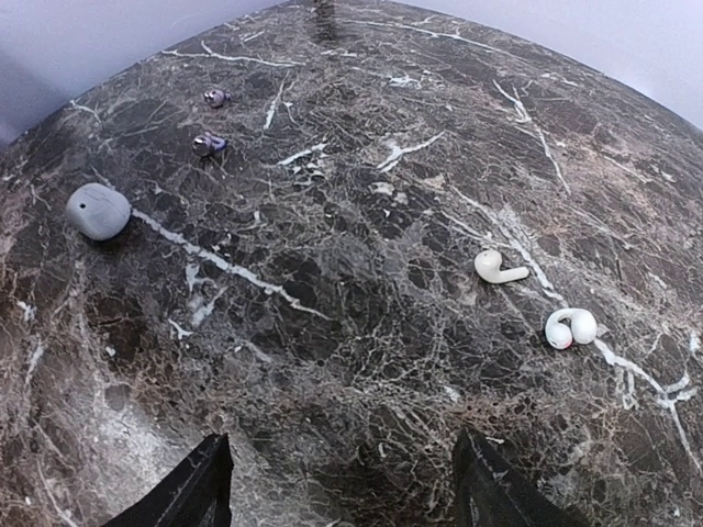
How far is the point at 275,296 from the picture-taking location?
0.196 metres

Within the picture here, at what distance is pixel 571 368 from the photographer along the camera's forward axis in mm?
157

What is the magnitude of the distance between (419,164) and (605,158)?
0.165 m

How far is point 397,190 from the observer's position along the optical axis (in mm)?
237

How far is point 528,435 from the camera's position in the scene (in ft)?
0.462

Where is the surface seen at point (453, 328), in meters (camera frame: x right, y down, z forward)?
(0.055, 0.031, 0.177)

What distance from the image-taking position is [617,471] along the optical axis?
4.81 inches

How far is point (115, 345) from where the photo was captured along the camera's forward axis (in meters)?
0.184

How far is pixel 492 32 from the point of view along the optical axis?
42.1cm

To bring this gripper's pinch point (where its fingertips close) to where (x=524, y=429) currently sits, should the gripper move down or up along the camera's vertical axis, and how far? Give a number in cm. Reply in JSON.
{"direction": "down", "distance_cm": 2.2}

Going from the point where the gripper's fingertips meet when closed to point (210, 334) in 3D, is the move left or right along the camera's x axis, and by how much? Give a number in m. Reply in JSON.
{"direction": "left", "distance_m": 0.068}

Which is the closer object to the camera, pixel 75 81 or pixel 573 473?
pixel 573 473

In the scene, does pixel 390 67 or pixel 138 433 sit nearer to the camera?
pixel 138 433

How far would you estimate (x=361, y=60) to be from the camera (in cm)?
36.5

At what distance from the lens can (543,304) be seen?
179 mm

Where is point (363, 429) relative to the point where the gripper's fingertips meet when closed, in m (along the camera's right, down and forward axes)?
(0.009, 0.019, 0.058)

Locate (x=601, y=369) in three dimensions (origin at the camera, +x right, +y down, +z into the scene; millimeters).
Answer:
(131, 53, 154)

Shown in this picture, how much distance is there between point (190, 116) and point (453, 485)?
35.8cm

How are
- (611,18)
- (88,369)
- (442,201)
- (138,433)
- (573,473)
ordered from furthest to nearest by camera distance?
1. (611,18)
2. (442,201)
3. (88,369)
4. (138,433)
5. (573,473)

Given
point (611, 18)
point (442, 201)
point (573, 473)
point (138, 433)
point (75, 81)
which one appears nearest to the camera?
point (573, 473)

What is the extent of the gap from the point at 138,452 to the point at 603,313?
251 mm

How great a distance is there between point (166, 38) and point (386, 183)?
21.34 inches

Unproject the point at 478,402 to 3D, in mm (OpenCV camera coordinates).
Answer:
(62, 62, 154)

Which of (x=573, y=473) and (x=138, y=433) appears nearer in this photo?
(x=573, y=473)

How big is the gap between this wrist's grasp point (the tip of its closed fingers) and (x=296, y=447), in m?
0.065

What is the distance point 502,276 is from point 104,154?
0.357 metres

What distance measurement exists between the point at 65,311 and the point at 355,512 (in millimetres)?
210
